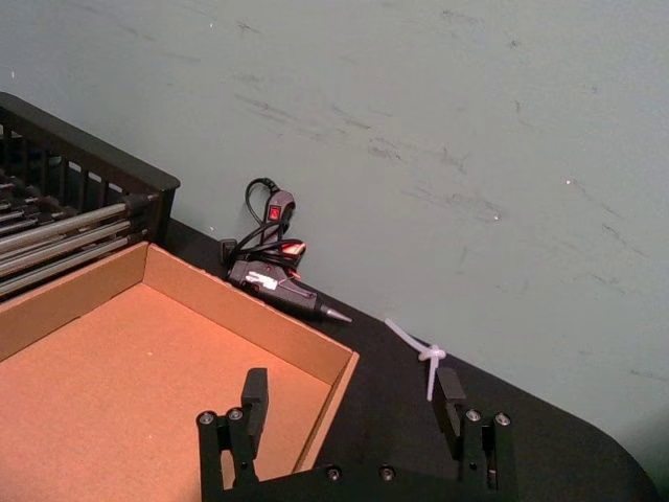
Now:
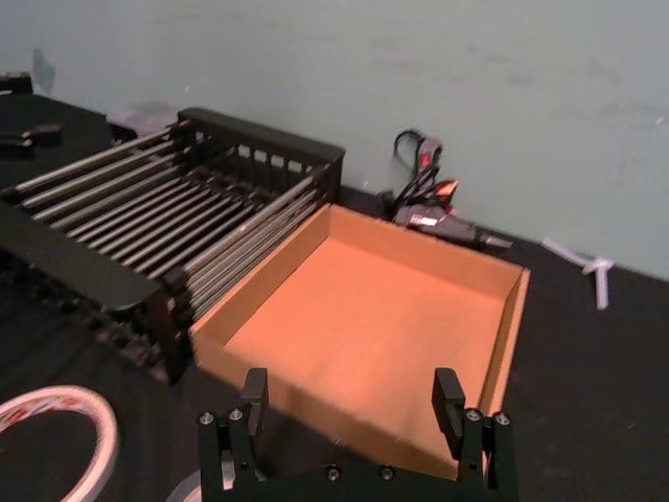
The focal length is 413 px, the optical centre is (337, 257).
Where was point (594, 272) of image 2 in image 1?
[429, 360]
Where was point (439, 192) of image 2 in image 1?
[284, 251]
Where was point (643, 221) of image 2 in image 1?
[477, 313]
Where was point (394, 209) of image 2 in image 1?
[231, 262]
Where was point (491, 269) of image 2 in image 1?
[321, 346]
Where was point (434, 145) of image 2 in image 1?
[286, 199]
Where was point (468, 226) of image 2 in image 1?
[309, 293]
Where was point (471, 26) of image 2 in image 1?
[338, 87]
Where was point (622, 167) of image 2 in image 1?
[463, 257]
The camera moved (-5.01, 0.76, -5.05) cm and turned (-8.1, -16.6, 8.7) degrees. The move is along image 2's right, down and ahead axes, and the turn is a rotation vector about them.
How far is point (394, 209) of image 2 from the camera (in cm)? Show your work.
Match in image 1: (231, 262)
Lens distortion: small
Without the rotation = (231, 262) rotated by (8.1, 16.6, -8.7) degrees = (350, 211)
Disparity in x = 350 - 394 = -44 px
Pixels from centre = 350 - 337 = 13 px
Depth = (focal length * move right - pixels from centre * move ahead) / disparity = (413 * (-5.01) - 13 * (-5.05)) / (-44) = (-2069.13 - (-65.65)) / (-44) = -2003.48 / (-44) = 45.5 cm
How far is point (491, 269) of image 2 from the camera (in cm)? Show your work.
Match in image 1: (321, 346)
Lens distortion: small
Without the rotation = (321, 346) rotated by (8.1, 16.6, -8.7) degrees = (451, 280)
Disparity in x = 451 - 491 = -40 px
Pixels from centre = 451 - 337 = 114 px
Depth = (focal length * move right - pixels from centre * move ahead) / disparity = (413 * (-5.01) - 114 * (-5.05)) / (-40) = (-2069.13 - (-575.7)) / (-40) = -1493.43 / (-40) = 37.3 cm
